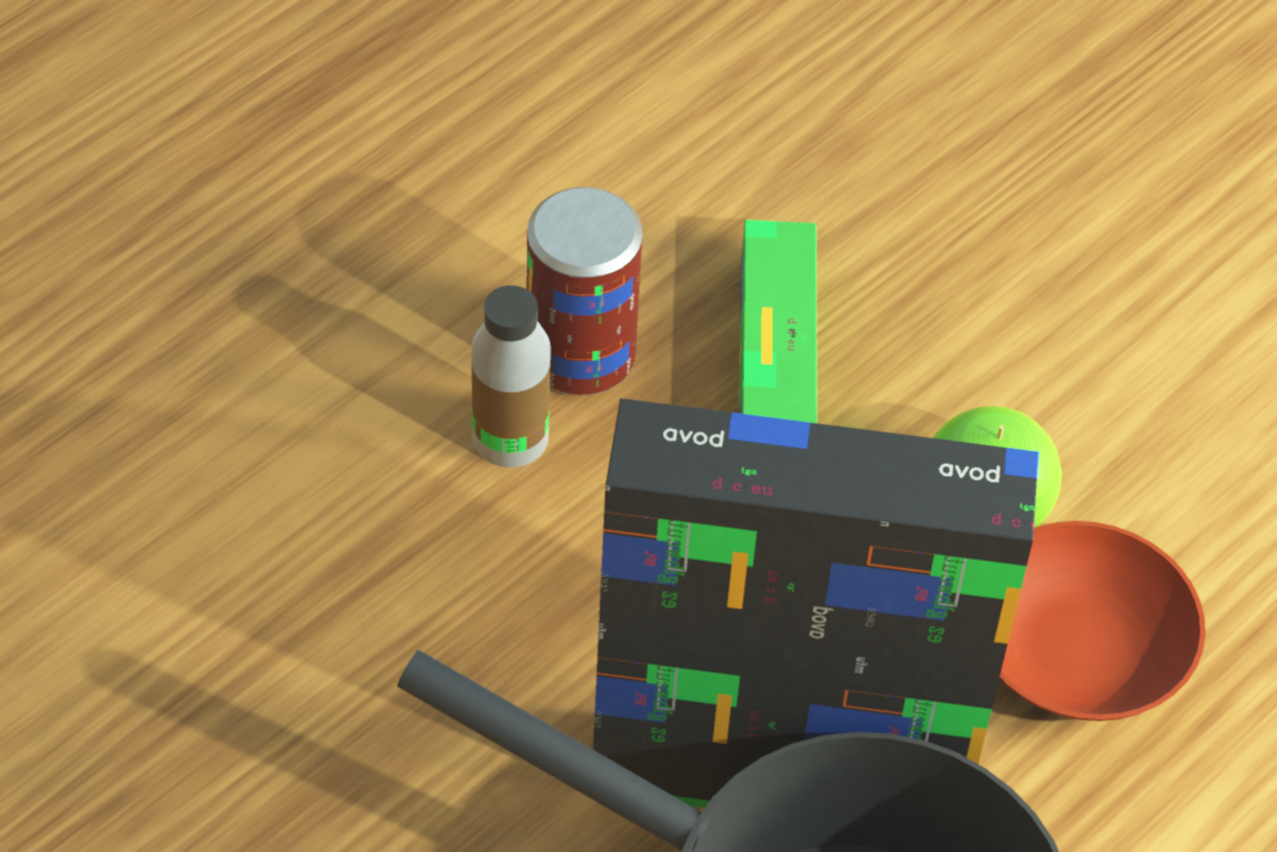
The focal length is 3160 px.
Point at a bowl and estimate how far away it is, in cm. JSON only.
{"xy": [1101, 624], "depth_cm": 180.0}
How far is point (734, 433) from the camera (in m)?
1.509
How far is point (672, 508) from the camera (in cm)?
149.7
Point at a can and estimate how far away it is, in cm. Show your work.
Location: (586, 286)
Endpoints: (531, 291), (638, 291)
Size in pixels = 638 − 531 = 107 px
Actual size ≈ 6.2 cm
Distance from the camera = focal length × actual size / size in pixels = 3160 × 6.2 / 107 = 183.1 cm
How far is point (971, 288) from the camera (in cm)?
194.5
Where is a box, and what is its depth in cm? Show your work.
Location: (798, 589)
Endpoints: (600, 595), (1007, 646)
Size in pixels = √((1007 − 600)² + (646 − 595)²) = 410 px
Actual size ≈ 20.2 cm
Distance from the camera = focal length × actual size / size in pixels = 3160 × 20.2 / 410 = 155.7 cm
